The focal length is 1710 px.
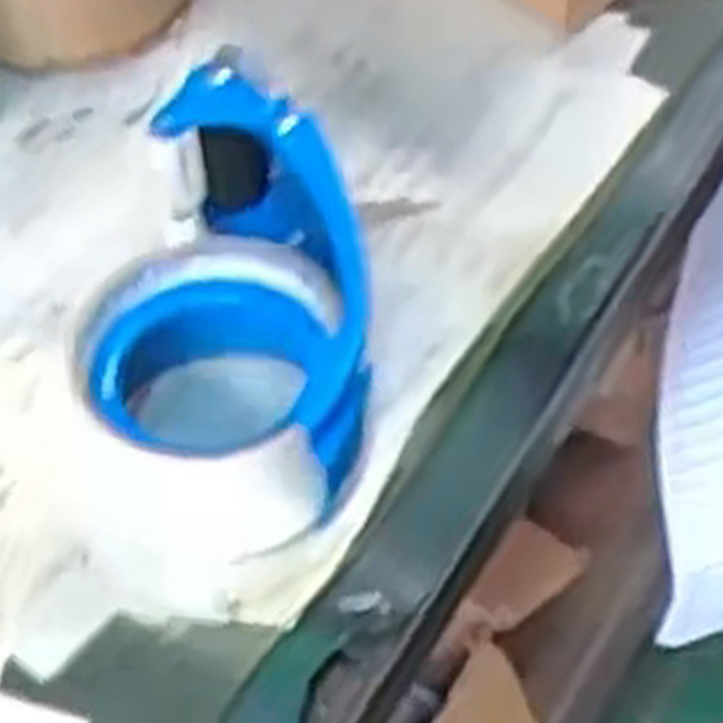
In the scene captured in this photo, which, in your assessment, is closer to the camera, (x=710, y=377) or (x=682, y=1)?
(x=682, y=1)

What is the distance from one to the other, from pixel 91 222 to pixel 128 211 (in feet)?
0.05

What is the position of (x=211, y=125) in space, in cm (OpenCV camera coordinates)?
(-4.8, -7.5, 55.4)

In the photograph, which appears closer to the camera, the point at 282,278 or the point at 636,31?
the point at 282,278

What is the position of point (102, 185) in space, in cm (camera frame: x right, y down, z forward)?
(-9.3, -6.3, 61.6)

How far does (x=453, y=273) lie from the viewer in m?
0.58

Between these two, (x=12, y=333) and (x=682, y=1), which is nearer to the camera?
(x=12, y=333)

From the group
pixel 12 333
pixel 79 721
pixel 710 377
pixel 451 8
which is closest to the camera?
pixel 79 721

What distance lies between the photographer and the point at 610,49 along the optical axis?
0.64 meters

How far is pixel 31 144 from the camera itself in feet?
2.07

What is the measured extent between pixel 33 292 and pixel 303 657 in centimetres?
17.2

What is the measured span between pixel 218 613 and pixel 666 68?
272 mm

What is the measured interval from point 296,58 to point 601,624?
39.5 centimetres

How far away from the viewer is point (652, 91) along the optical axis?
0.62m

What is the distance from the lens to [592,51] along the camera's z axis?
25.17 inches

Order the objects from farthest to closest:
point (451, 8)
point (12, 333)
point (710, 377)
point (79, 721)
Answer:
point (710, 377) > point (451, 8) > point (12, 333) > point (79, 721)

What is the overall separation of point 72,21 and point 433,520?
249mm

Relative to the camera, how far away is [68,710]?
1.588 ft

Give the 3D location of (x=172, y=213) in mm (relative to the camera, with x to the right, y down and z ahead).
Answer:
(-64, -49, 577)

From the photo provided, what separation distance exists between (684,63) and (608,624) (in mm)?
389

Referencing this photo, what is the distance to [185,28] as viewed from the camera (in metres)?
0.64

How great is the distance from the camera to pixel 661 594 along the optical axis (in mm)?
997

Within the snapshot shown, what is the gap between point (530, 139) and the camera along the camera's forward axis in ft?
2.04
